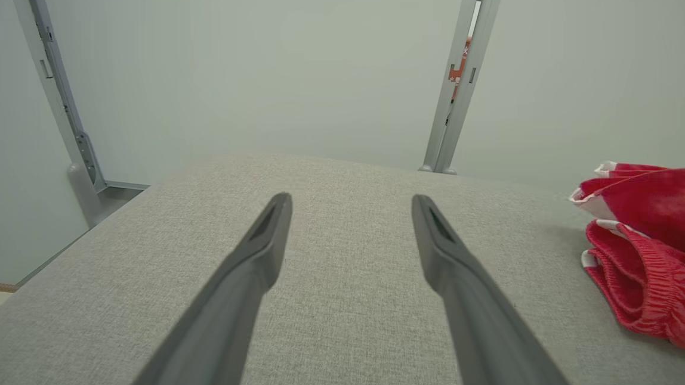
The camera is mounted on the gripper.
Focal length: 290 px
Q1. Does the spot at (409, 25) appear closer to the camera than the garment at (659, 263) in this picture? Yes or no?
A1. no

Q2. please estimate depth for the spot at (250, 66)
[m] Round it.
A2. ~0.69 m

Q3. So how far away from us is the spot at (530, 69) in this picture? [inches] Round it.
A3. ~25 in

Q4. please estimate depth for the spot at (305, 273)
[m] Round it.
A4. ~0.26 m

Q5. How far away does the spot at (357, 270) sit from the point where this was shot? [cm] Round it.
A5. ~26 cm

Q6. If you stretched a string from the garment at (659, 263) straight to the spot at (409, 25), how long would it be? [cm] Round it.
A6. ~60 cm

